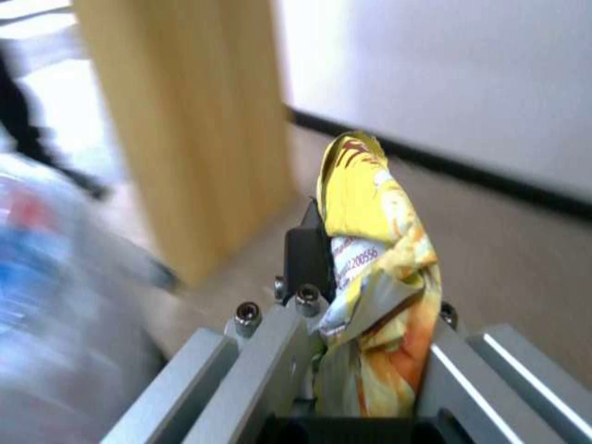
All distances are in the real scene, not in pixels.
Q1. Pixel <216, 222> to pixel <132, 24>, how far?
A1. distance from pixel <216, 222> to pixel <132, 24> is roughly 330mm

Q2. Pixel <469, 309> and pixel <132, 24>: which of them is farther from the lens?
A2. Of pixel <469, 309> and pixel <132, 24>, the camera is farther from pixel <469, 309>.

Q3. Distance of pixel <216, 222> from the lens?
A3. Pixel <216, 222> appears at a camera distance of 692mm.

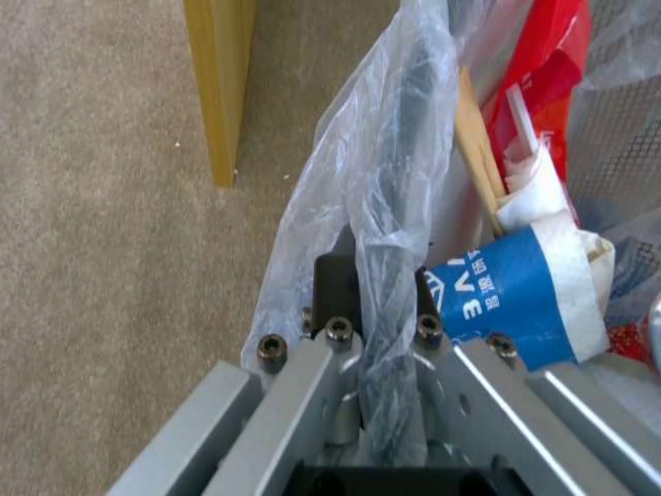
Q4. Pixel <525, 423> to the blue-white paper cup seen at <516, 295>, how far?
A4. distance from pixel <525, 423> to the blue-white paper cup seen at <516, 295> is roughly 85mm

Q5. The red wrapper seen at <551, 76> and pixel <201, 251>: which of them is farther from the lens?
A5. Of the red wrapper seen at <551, 76> and pixel <201, 251>, the camera is farther from pixel <201, 251>.

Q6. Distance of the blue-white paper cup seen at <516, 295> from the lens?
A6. The blue-white paper cup seen at <516, 295> appears at a camera distance of 142mm.

